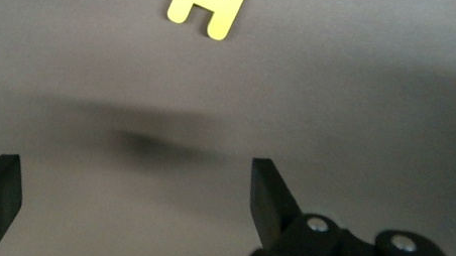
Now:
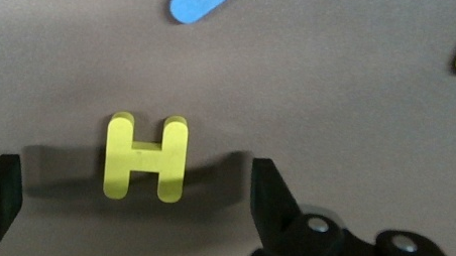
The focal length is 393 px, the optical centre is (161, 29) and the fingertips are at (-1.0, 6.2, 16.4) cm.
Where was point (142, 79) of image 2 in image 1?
out of view
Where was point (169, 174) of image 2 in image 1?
[222, 15]
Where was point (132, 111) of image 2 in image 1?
out of view
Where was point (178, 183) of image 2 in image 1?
[227, 24]
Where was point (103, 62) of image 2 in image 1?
out of view
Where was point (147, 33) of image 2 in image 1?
out of view
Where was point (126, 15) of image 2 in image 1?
out of view
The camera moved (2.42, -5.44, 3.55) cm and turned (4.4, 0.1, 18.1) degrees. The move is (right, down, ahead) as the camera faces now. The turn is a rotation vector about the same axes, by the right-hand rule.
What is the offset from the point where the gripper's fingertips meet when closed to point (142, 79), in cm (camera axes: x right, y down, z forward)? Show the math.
In image 1: out of view, so can't triangulate
Estimated depth ~ 14.8 cm
Right of the camera = (x - centre x) * depth / focal length = (142 - 161) * 14.8 / 393 = -0.7 cm
Down from the camera = (y - centre y) * depth / focal length = (79 - 29) * 14.8 / 393 = 1.9 cm
Offset = (right, down, depth) - fingertips = (-0.7, 1.9, 14.8) - (-1.0, 6.2, 16.4) = (0.3, -4.3, -1.6) cm
If I closed now, would that point be between the fingertips? no
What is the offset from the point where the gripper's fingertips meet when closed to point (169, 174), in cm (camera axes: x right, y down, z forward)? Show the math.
In image 1: (222, 15)
Lens distortion: small
With the camera's turn undone = (222, 15) rotated by (-4.4, -0.1, -18.1) degrees = (219, 27)
Disparity in y = 27 - 174 = -147 px
Pixels from centre = 27 - 29 = -2 px
Depth = (focal length * move down - pixels from centre * move ahead) / disparity = (393 * (-5.44) - (-2) * 3.55) / (-147) = (-2137.92 - (-7.1)) / (-147) = -2130.82 / (-147) = 14.5 cm
Right of the camera = (x - centre x) * depth / focal length = (169 - 161) * 14.5 / 393 = 0.3 cm
Down from the camera = (y - centre y) * depth / focal length = (174 - 29) * 14.5 / 393 = 5.3 cm
Offset = (right, down, depth) - fingertips = (0.3, 5.3, 14.5) - (-1.0, 6.2, 16.4) = (1.3, -0.9, -1.9) cm
If I closed now, would that point be between the fingertips? yes
